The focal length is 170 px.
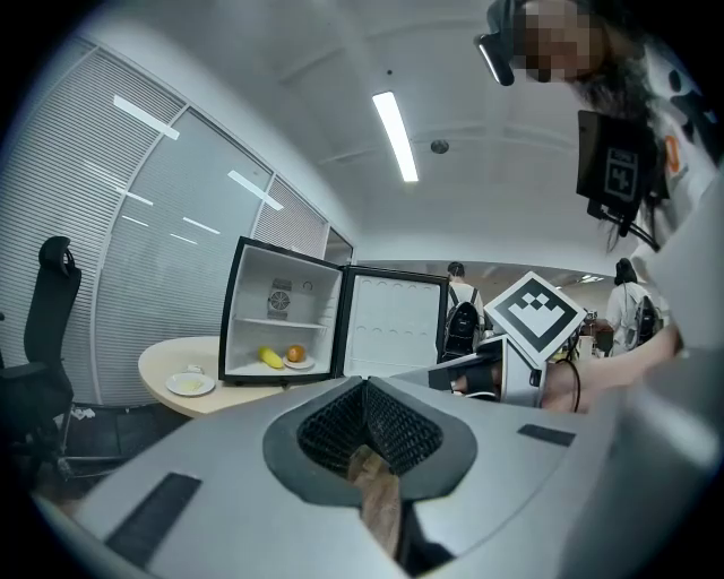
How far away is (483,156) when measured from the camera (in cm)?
187.9

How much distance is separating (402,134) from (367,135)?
2.980ft

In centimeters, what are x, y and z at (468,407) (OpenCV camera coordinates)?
(4.7, 5.3, 6.1)

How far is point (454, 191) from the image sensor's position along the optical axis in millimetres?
2703

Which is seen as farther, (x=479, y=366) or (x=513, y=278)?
(x=513, y=278)

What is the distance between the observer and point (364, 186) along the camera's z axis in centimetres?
298.7

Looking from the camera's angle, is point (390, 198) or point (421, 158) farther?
point (390, 198)

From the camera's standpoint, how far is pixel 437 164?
2281 mm

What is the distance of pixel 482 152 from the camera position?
1.813 meters

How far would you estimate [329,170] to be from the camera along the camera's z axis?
243.0cm

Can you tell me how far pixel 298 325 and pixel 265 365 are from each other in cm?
19.6

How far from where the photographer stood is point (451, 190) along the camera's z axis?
2725mm

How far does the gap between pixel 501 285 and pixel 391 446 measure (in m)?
3.715

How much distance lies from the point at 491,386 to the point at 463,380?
2.4cm

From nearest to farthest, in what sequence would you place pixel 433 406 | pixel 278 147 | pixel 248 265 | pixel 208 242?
1. pixel 433 406
2. pixel 248 265
3. pixel 208 242
4. pixel 278 147

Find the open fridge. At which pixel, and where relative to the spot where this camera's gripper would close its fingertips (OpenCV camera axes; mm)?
[312,300], offset (-262, -7, 705)

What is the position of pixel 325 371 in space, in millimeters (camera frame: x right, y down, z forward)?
(-154, 316, 623)

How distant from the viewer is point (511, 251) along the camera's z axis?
2.239 meters
